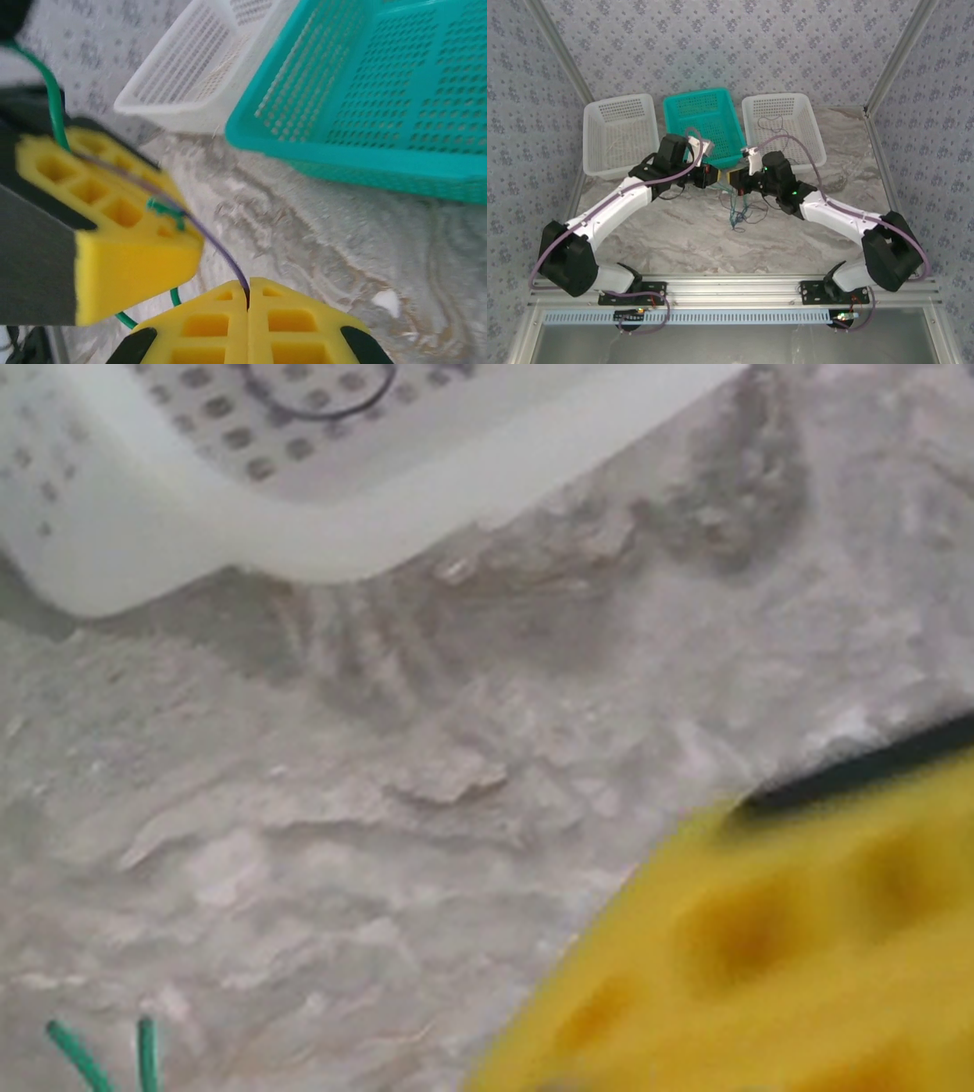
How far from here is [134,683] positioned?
1.072 ft

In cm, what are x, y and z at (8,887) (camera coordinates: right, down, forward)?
(-10.2, 3.3, 28.7)

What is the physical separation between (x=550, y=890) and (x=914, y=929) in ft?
0.891

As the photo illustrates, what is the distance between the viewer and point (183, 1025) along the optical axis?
29.9 centimetres

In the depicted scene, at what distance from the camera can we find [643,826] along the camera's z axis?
0.413 metres

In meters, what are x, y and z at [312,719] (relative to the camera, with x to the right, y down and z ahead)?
(-0.045, -0.002, 0.355)

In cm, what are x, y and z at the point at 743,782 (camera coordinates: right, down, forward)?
(7.7, 1.8, 44.7)

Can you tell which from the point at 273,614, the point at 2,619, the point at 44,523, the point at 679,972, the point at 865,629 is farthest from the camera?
the point at 865,629

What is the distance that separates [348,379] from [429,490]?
0.528 feet

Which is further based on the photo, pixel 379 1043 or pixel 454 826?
pixel 454 826

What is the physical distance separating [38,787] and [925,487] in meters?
0.398

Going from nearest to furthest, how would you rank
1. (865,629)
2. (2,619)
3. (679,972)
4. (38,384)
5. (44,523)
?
(679,972) < (38,384) < (44,523) < (2,619) < (865,629)

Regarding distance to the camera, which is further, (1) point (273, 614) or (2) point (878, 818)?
(1) point (273, 614)

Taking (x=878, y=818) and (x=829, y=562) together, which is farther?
(x=829, y=562)

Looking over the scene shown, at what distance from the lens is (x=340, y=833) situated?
13.63 inches

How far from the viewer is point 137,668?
0.329 m

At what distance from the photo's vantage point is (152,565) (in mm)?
287

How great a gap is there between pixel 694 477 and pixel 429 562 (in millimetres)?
129

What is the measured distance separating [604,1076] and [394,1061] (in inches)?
9.17

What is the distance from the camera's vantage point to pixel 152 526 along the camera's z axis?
0.267m

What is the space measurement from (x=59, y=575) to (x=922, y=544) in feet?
1.199

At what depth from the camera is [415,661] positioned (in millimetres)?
384

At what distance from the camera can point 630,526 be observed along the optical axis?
1.516ft
